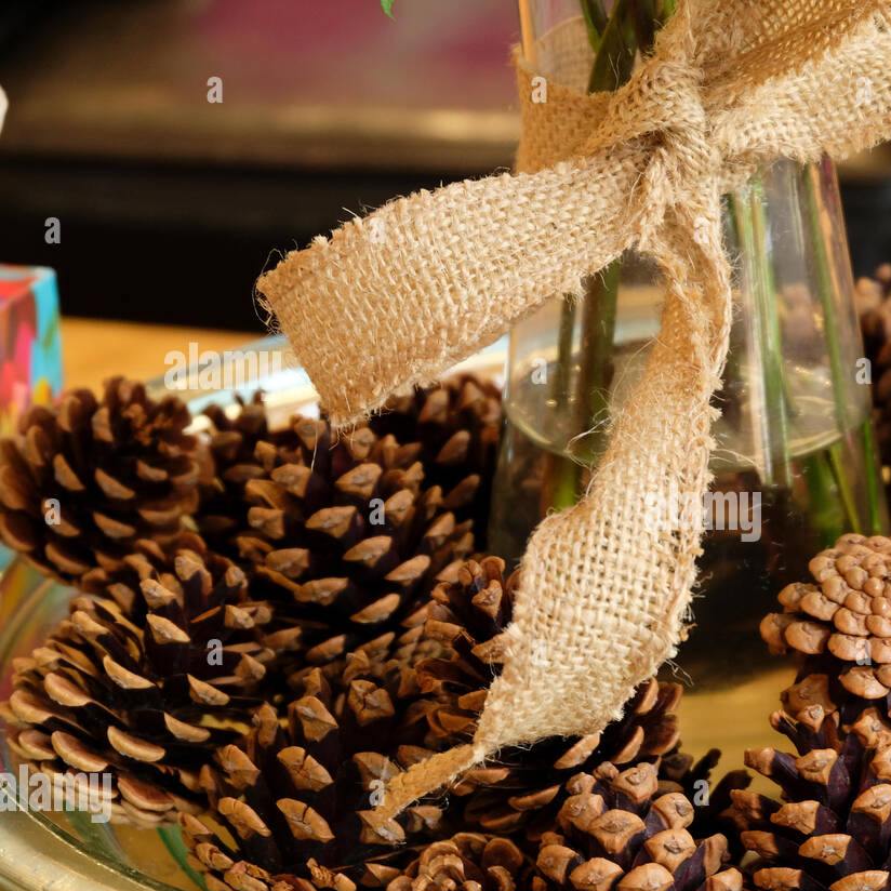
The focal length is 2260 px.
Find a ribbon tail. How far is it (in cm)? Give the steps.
Location: (612, 543)
Edges: (384, 826), (717, 210)
Size in pixels = sqrt((717 - 384)**2 + (826 - 210)**2) = 700 px
Real size ~ 17.0 cm
Depth = focal length * real size / size in pixels = 2260 * 17.0 / 700 = 54.9 cm
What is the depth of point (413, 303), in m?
0.546
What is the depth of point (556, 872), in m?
0.537
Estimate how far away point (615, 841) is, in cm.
53.6
